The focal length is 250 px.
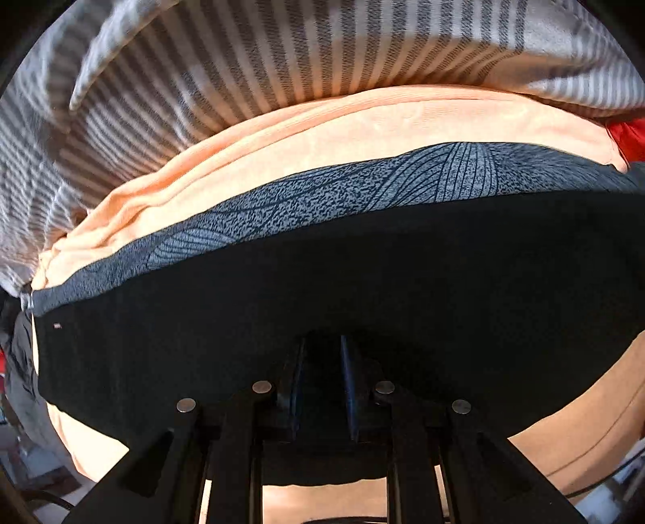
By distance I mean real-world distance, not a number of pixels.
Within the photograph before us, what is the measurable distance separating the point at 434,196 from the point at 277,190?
8.7 centimetres

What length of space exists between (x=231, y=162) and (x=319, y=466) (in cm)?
18.3

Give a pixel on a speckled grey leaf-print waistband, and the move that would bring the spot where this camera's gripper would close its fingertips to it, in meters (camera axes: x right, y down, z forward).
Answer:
(314, 201), offset (-0.005, -0.075, 0.000)

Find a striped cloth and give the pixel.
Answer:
[242, 53]

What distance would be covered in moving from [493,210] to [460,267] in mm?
43

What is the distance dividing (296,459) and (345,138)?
0.183 metres

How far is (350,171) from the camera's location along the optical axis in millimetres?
126

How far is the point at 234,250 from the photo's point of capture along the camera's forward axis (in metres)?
0.140

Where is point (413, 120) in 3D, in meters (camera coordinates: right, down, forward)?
(0.052, -0.090, 0.117)

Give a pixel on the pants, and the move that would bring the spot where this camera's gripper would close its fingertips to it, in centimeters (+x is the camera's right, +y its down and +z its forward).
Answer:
(323, 282), offset (0.0, -3.1, -0.3)

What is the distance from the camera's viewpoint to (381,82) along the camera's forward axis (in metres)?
0.120

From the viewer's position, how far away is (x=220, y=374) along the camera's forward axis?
12.8cm

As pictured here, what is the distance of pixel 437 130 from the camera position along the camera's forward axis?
0.115m

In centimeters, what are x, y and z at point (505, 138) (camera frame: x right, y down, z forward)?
(11.4, -8.6, 10.7)

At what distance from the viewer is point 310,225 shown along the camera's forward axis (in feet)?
0.438

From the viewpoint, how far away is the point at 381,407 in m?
0.071

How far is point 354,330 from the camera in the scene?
12.0 centimetres

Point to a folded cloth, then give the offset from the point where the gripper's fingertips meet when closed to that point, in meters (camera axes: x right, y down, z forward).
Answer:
[323,121], offset (0.000, -0.123, -0.007)
